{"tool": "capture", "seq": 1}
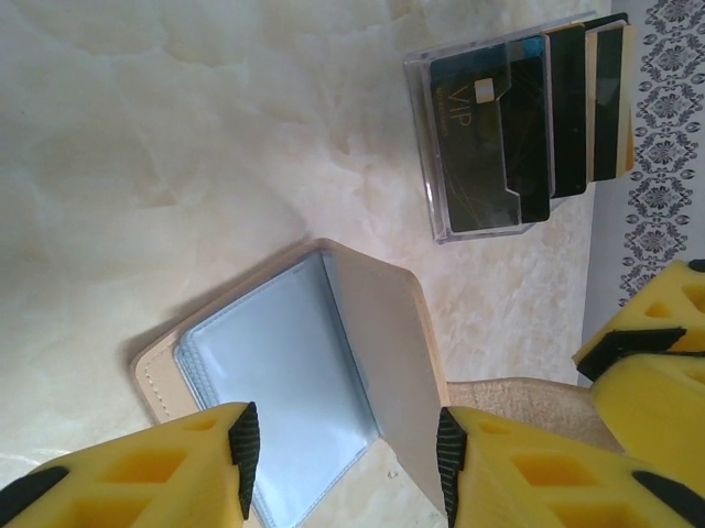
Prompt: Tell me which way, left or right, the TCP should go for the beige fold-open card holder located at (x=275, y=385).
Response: Confirmed: left.

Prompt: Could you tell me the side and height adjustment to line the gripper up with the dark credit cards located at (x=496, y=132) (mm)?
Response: Move 76 mm right and 37 mm up to align with the dark credit cards located at (x=496, y=132).

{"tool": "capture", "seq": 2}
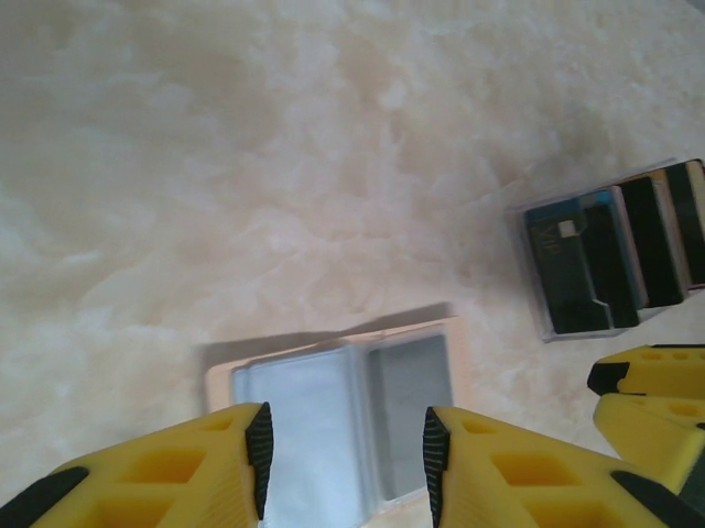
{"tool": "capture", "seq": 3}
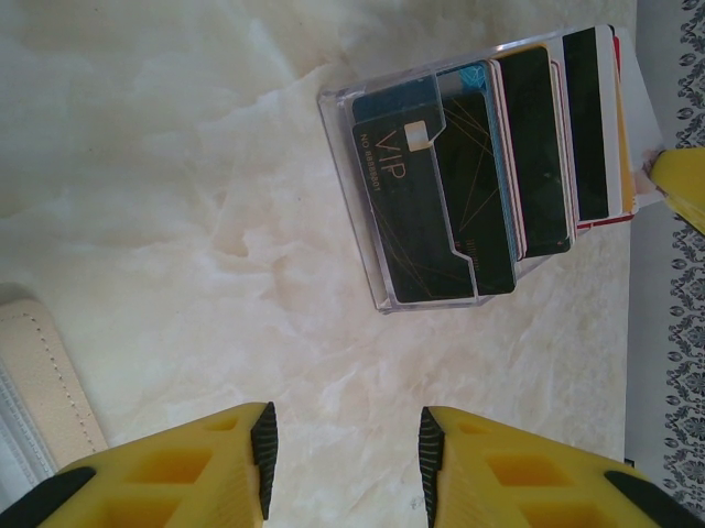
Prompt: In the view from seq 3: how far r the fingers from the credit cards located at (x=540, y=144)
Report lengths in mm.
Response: The credit cards located at (x=540, y=144) is 151 mm away.

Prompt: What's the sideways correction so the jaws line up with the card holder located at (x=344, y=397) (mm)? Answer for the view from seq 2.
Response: Just about 2 mm left.

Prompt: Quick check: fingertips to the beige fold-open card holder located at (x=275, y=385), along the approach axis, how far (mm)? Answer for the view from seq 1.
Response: I'd say 65 mm.

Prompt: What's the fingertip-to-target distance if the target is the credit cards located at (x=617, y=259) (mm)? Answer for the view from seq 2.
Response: Looks like 260 mm.

